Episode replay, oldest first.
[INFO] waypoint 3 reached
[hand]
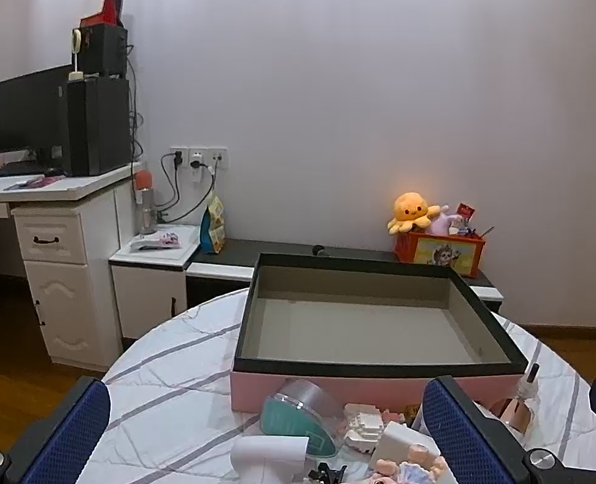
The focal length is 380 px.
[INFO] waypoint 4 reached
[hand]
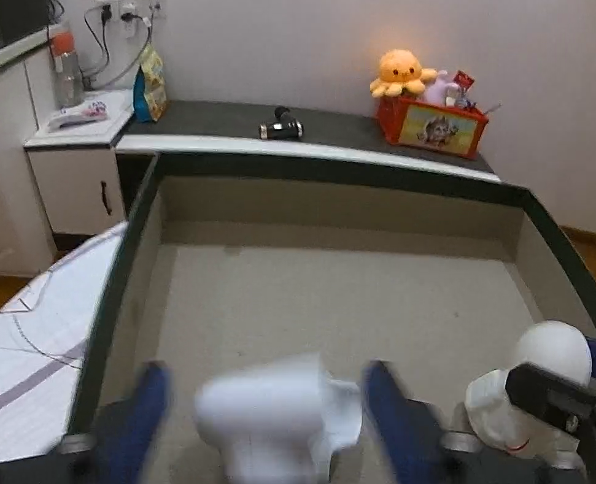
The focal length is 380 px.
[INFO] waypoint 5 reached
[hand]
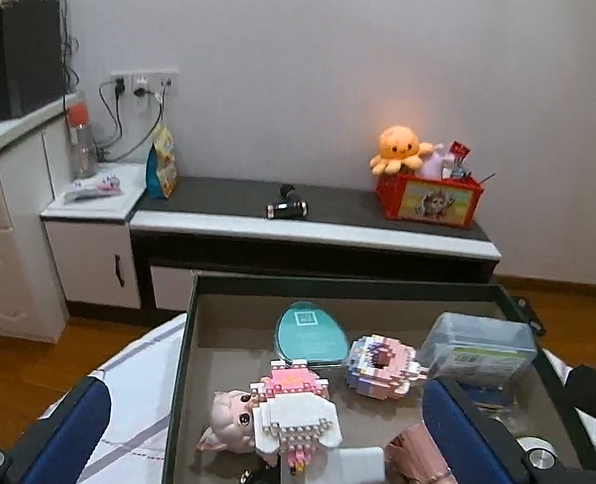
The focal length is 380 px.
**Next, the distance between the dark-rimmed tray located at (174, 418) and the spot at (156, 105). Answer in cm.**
Approximately 123 centimeters.

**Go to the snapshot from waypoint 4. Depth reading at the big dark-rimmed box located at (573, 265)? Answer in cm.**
Approximately 21 centimeters.

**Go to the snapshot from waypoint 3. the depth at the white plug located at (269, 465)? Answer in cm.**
Approximately 21 centimeters.

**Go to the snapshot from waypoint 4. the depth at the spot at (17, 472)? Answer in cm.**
Approximately 5 centimeters.

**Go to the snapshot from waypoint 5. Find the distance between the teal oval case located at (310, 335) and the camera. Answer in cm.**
Approximately 27 centimeters.

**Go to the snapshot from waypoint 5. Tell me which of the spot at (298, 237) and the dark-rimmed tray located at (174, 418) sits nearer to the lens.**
The dark-rimmed tray located at (174, 418).

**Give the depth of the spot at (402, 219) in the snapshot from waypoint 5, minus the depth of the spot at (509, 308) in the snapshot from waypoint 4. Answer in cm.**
100 centimeters.

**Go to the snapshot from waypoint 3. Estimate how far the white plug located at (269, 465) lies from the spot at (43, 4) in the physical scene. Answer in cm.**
Approximately 208 centimeters.

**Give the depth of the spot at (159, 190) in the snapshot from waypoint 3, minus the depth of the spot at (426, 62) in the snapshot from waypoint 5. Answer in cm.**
39 centimeters.

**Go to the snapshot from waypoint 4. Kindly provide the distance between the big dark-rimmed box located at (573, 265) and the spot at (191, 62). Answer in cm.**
Approximately 124 centimeters.

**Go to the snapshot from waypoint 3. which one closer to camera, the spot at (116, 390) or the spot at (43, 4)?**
The spot at (116, 390).

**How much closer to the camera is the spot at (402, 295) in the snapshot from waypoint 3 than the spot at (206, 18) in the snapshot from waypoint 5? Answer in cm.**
53 centimeters.

